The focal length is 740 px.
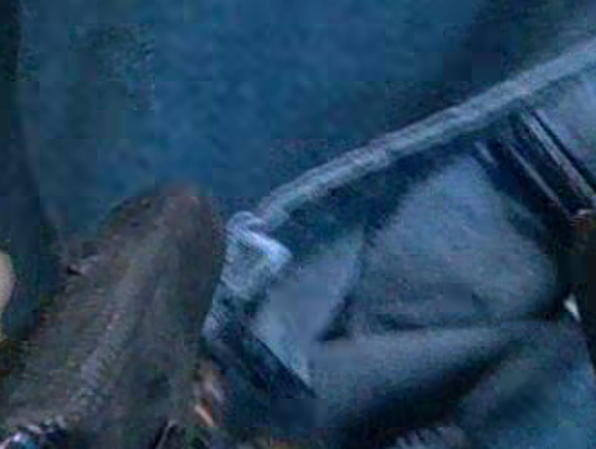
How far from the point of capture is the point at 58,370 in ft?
0.212

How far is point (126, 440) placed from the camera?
0.227ft

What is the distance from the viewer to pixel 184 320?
8.5 centimetres

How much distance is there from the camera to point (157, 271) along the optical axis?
0.077 metres

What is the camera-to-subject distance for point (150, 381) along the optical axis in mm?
74

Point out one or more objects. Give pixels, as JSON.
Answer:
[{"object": "bunched hem", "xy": [346, 311]}]

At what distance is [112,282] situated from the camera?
0.241ft

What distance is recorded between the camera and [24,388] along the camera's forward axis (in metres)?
0.063

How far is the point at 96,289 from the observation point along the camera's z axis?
7.3cm
